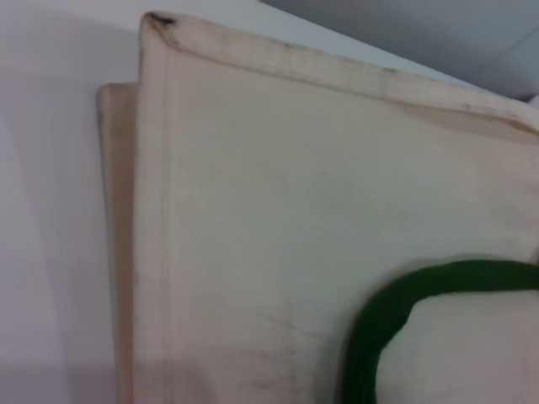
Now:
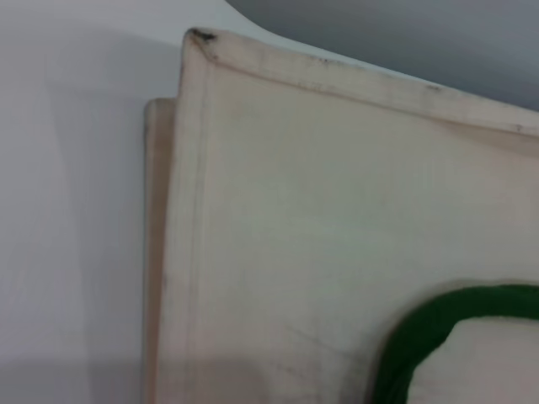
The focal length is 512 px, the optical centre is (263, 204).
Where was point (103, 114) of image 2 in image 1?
[53, 62]
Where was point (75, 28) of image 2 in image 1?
out of view
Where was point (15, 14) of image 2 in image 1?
out of view
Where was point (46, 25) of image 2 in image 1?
out of view
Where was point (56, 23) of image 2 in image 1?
out of view
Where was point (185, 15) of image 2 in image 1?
out of view
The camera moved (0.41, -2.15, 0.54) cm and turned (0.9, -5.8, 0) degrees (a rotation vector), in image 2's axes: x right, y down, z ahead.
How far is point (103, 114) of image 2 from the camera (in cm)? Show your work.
In image 1: (53, 62)
Lens distortion: small
Without the rotation = (53, 62) rotated by (-0.9, 5.8, 0) degrees = (112, 75)
Parallax in y = 75 - 114 = -39 px
Pixels from centre = 75 - 204 = -129 px
Depth = (focal length · move down - pixels from centre · move ahead) / parallax = (512 · (-2.15) - (-129) · 0.54) / (-39) = (-1100.8 - (-69.66)) / (-39) = -1031.14 / (-39) = 26.4 cm
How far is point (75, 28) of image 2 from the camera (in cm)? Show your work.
In image 1: out of view, so can't triangulate
Estimated depth ≈ 29.0 cm
